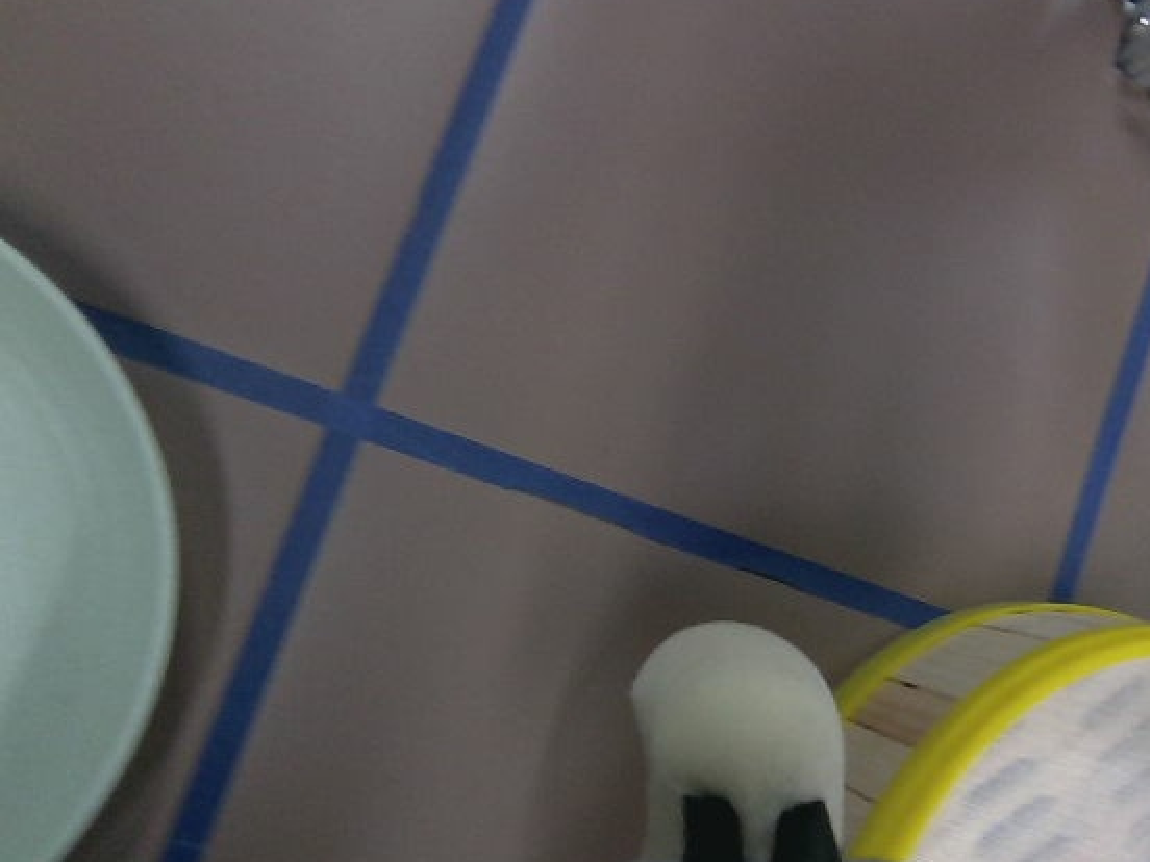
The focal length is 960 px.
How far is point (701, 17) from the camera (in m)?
0.30
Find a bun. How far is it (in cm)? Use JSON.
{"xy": [736, 711], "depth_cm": 16.3}
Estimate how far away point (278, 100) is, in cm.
26.0
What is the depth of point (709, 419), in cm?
29.8
